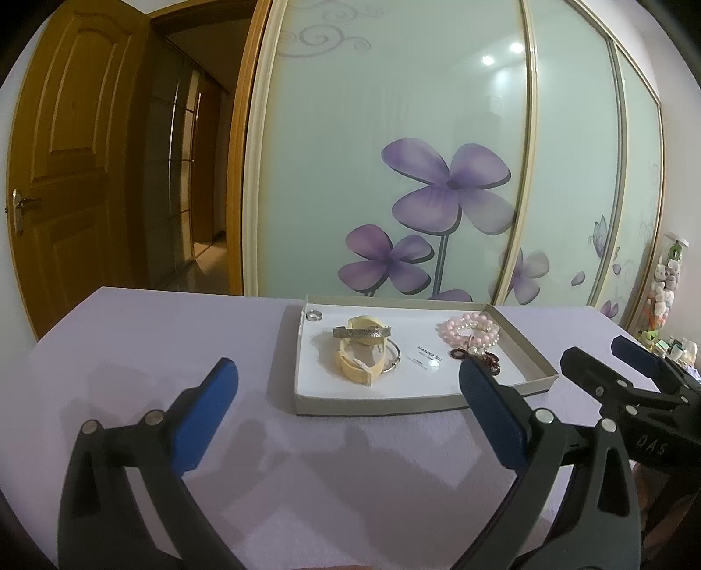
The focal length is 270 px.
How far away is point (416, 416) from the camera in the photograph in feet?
0.722

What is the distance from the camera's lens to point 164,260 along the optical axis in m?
1.819

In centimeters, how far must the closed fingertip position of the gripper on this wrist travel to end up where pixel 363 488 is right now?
11.0

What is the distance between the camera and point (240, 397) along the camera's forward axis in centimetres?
21.7

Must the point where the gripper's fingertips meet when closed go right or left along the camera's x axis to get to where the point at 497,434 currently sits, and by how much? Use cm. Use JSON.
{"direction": "right", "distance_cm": 5.0}

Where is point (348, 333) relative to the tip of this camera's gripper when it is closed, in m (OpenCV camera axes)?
(-0.001, 0.015, 0.150)

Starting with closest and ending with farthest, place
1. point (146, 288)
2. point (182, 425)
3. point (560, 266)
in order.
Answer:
point (182, 425), point (560, 266), point (146, 288)

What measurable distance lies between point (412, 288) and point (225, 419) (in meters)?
0.687

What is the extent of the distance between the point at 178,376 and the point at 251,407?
89 millimetres

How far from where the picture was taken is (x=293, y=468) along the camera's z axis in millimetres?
160

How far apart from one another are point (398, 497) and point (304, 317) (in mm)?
248

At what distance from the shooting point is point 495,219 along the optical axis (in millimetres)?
737

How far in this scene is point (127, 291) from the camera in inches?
13.78

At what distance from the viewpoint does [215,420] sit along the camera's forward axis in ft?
0.266

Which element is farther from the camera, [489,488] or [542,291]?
[542,291]

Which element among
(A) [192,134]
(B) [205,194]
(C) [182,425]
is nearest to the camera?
(C) [182,425]

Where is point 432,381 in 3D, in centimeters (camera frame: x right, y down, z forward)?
(8.8, 10.1, 26.5)

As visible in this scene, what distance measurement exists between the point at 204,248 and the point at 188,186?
92.3 cm

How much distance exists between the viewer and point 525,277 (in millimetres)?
879

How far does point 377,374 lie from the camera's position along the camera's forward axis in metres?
0.256

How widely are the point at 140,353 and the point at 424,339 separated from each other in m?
0.356

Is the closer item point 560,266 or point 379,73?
point 379,73

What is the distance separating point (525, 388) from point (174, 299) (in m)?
0.489

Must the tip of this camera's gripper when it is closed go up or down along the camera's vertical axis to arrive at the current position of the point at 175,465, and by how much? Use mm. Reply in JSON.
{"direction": "down", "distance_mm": 17}

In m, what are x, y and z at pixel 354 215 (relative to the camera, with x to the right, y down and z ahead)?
(0.012, -0.185, 0.690)

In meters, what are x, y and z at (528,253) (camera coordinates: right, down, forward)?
(0.660, -0.123, 0.833)

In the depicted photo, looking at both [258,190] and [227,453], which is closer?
[227,453]
